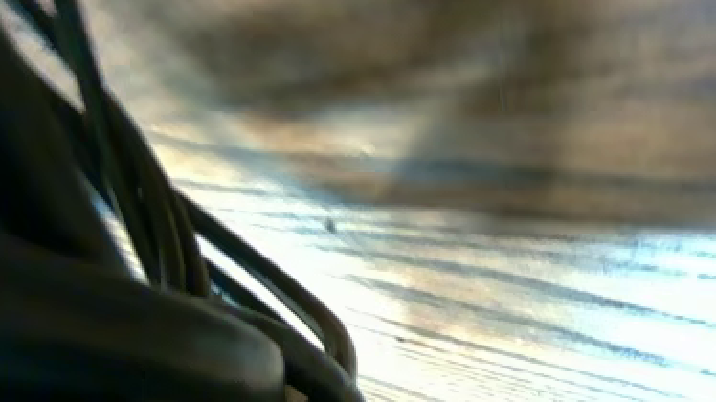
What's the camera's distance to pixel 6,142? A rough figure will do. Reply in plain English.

The camera sees pixel 6,142 at a depth of 6 cm.

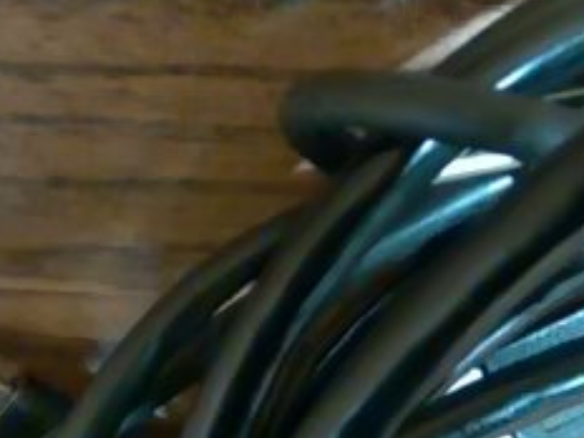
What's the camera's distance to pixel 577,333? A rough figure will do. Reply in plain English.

The camera sees pixel 577,333 at a depth of 8 cm.

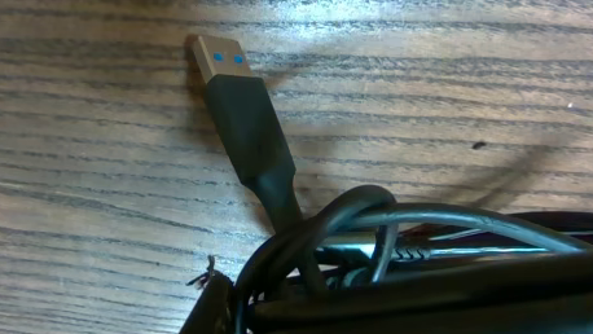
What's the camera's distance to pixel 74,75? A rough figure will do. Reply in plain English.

The camera sees pixel 74,75 at a depth of 10 cm.

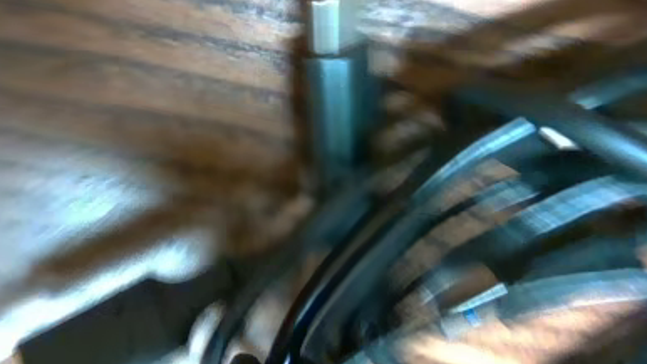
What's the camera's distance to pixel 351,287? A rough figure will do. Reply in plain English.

The camera sees pixel 351,287 at a depth of 9 cm.

